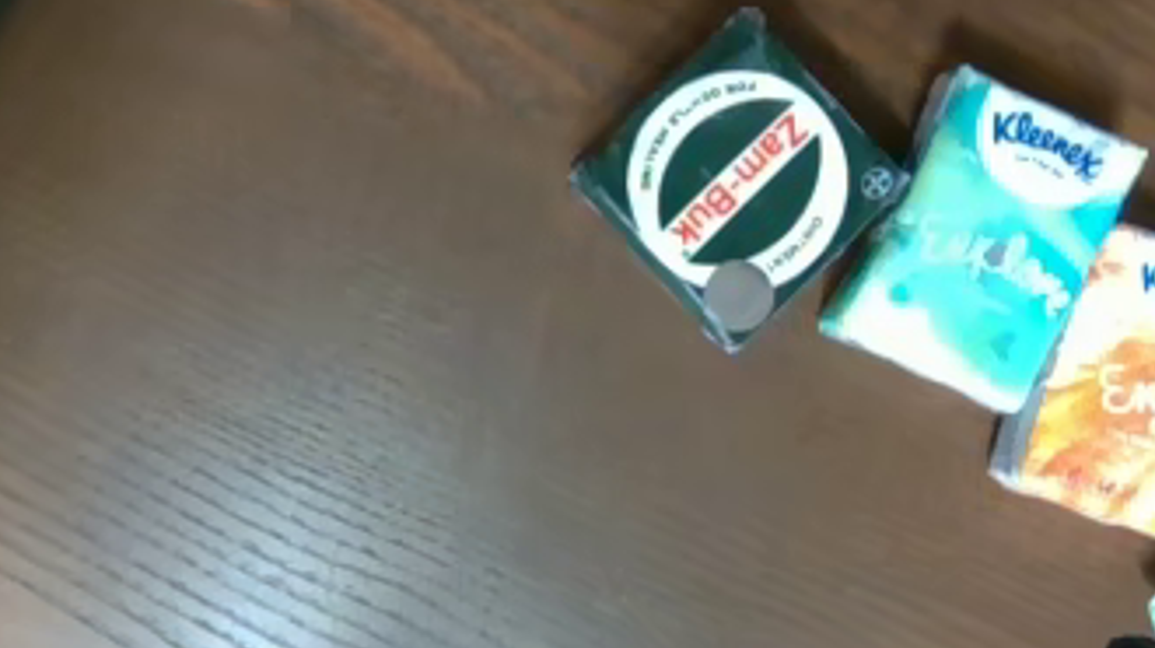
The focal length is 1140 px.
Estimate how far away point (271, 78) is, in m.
0.31
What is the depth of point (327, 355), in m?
0.32
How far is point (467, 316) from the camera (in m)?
0.31
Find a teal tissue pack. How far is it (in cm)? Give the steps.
Location: (960, 288)
Endpoints: (920, 371), (1048, 106)
Span in the image = sqrt((1048 - 920)**2 + (371 - 106)**2) = 294 px
Actual span ~ 7.3 cm
Distance from the camera = focal length * actual span / span in the image = 1140 * 7.3 / 294 = 28.3 cm
